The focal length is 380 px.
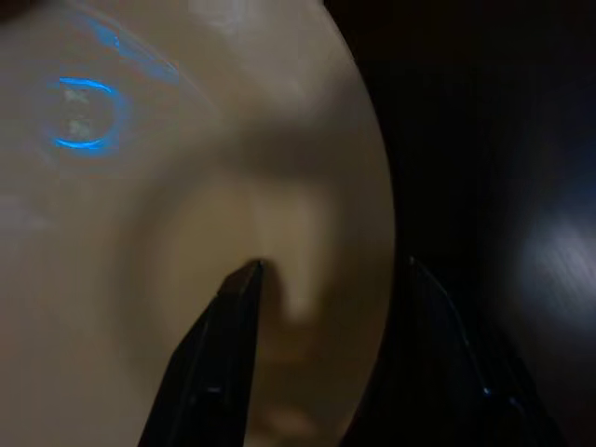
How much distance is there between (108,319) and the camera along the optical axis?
0.384 ft

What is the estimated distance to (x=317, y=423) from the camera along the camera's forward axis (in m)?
0.10

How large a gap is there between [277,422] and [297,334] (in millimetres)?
23

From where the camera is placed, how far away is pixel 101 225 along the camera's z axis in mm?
116

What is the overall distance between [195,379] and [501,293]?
0.254 feet

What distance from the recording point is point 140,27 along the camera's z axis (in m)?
0.10

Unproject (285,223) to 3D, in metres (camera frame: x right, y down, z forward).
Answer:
(-0.004, 0.001, 0.112)

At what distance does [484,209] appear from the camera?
10.0cm

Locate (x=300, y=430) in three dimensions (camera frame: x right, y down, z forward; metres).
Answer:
(0.000, 0.055, 0.098)

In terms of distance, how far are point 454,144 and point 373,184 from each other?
2.5cm

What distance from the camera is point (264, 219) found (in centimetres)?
11.3

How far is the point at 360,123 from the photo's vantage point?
9.6 centimetres

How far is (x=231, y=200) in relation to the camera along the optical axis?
11.3cm

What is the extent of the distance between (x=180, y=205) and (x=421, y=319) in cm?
7.4

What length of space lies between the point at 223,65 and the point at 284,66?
0.057 feet

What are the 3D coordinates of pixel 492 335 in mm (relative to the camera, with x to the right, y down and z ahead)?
(42, 25, 82)

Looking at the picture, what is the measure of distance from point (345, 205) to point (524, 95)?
0.05m

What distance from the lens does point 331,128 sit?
0.325ft
